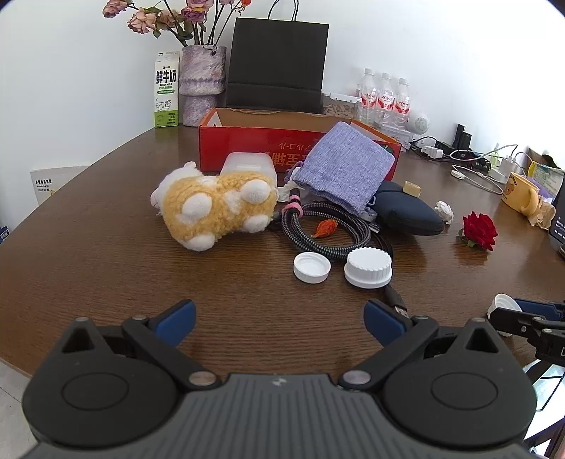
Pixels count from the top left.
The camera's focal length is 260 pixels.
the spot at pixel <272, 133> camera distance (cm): 36.3
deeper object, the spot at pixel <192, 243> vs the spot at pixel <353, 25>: spot at pixel <353, 25>
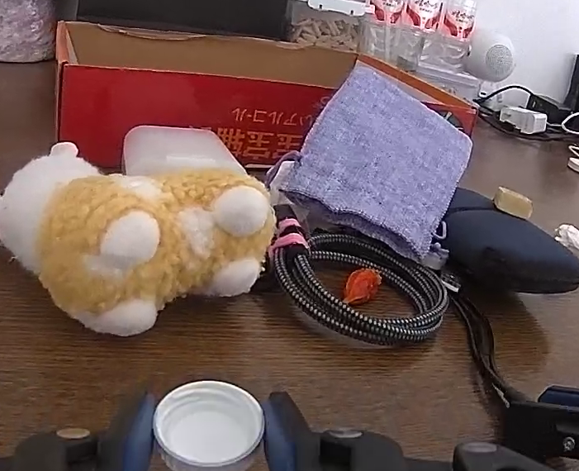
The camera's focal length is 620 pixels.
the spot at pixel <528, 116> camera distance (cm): 85.1
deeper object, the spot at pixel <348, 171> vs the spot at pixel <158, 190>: spot at pixel <348, 171>
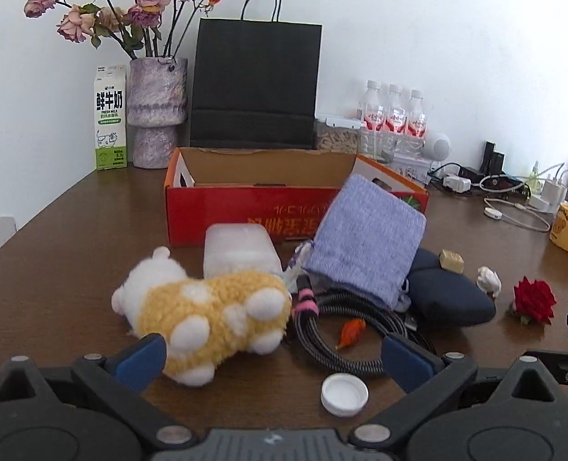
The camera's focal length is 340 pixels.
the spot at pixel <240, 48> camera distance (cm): 62.6
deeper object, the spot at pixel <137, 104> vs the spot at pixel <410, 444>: spot at pixel <137, 104>
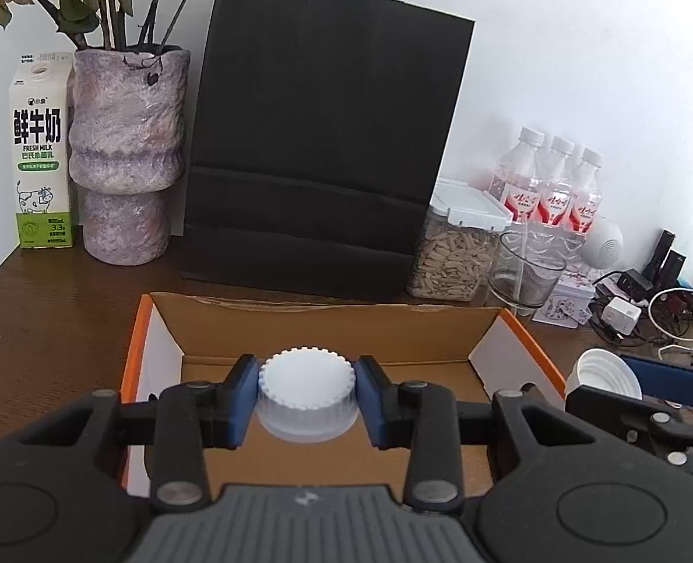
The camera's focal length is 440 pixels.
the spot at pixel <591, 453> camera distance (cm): 6.7
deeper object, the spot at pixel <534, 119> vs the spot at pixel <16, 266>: spot at pixel <534, 119>
